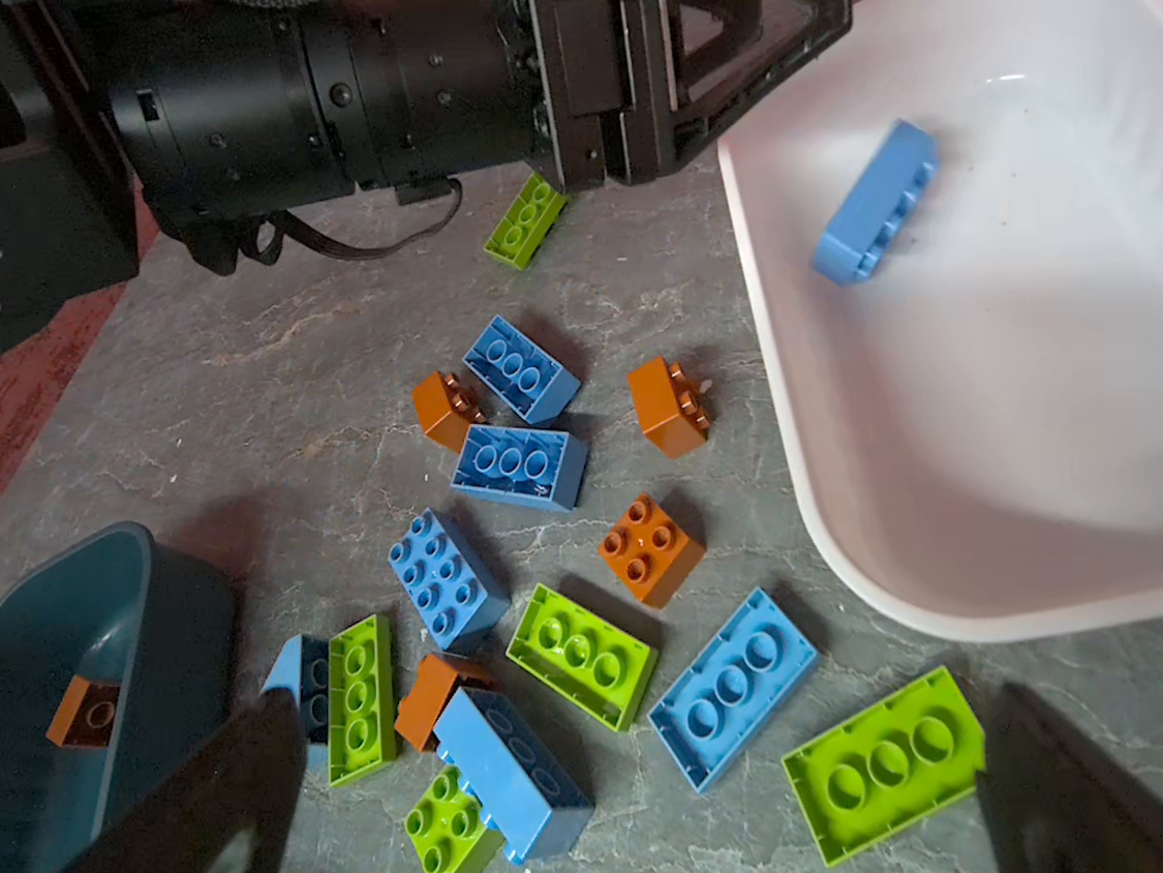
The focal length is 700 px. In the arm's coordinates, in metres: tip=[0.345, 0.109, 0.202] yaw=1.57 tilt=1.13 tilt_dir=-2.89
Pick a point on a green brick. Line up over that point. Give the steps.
Green brick: at (887, 769)
Spot straight below the gripper: (878, 795)
Gap right in the picture: about 0.004 m
Gap up in the picture: about 0.007 m
Picture right, in the arm's axes = (cos(yaw), sin(yaw)) = (cos(1.57), sin(1.57)) = (0.001, 1.000)
Picture up, in the arm's axes = (-sin(yaw), cos(yaw)) = (-1.000, 0.001)
Move = gap right * picture right + gap up * picture up = 0.004 * (0.001, 1.000) + 0.007 * (-1.000, 0.001) = (-0.007, 0.004) m
New position = tip + move = (0.345, 0.109) + (-0.007, 0.004) = (0.338, 0.113) m
Distance to move = sqrt((-0.007)^2 + 0.004^2) = 0.008 m
Lined up before moving (within 0.02 m)? 0.008 < 0.02, so yes
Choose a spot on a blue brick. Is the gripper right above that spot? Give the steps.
Blue brick: at (757, 660)
Spot straight below the gripper: (878, 795)
Gap right in the picture: about -0.037 m
Gap up in the picture: about 0.042 m
Picture right, in the arm's axes = (cos(yaw), sin(yaw)) = (cos(1.57), sin(1.57)) = (0.001, 1.000)
Picture up, in the arm's axes = (-sin(yaw), cos(yaw)) = (-1.000, 0.001)
Move = gap right * picture right + gap up * picture up = -0.037 * (0.001, 1.000) + 0.042 * (-1.000, 0.001) = (-0.042, -0.037) m
New position = tip + move = (0.345, 0.109) + (-0.042, -0.037) = (0.303, 0.072) m
Distance to move = sqrt((-0.042)^2 + (-0.037)^2) = 0.056 m
Lined up (within 0.02 m)? 0.056 >= 0.02, so no
